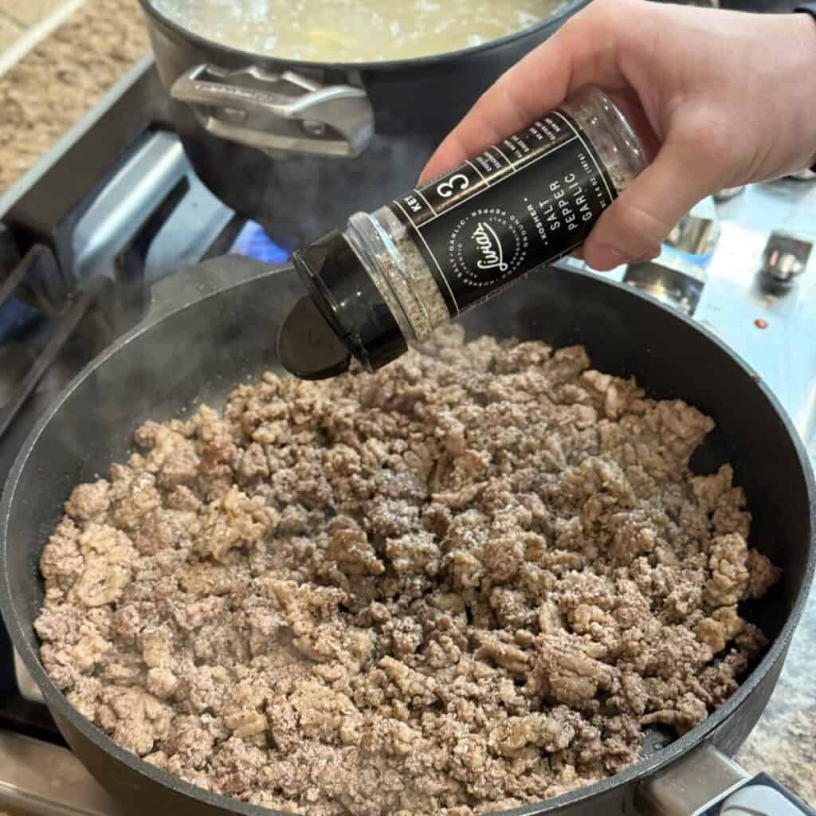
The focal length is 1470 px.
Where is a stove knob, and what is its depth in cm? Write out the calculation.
Pixel: (669, 280)
Edge pixels: (625, 268), (702, 291)
Span in the image = sqrt((702 - 625)**2 + (291 - 268)**2) = 80 px
Actual span ~ 4.4 cm
Depth = focal length * actual span / span in the image = 1470 * 4.4 / 80 = 80.9 cm
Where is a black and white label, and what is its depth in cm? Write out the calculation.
Pixel: (507, 210)
Edge pixels: (427, 263), (595, 154)
Span in the image = sqrt((595 - 427)**2 + (263 - 154)**2) = 200 px
Actual span ~ 7.9 cm
Depth = focal length * actual span / span in the image = 1470 * 7.9 / 200 = 58.1 cm
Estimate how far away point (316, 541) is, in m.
0.685
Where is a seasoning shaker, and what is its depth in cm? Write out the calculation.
Pixel: (465, 234)
Edge pixels: (279, 345), (632, 130)
Span in the image = sqrt((632 - 279)**2 + (345 - 130)**2) = 413 px
Actual span ~ 16.2 cm
Depth = focal length * actual span / span in the image = 1470 * 16.2 / 413 = 57.7 cm
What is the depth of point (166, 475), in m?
0.720
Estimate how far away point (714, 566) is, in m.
0.653
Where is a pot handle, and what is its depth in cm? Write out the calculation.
Pixel: (277, 111)
Edge pixels: (171, 90), (372, 129)
Span in the image = sqrt((372 - 171)**2 + (129 - 90)**2) = 205 px
Actual span ~ 10.4 cm
Depth = focal length * actual span / span in the image = 1470 * 10.4 / 205 = 74.6 cm
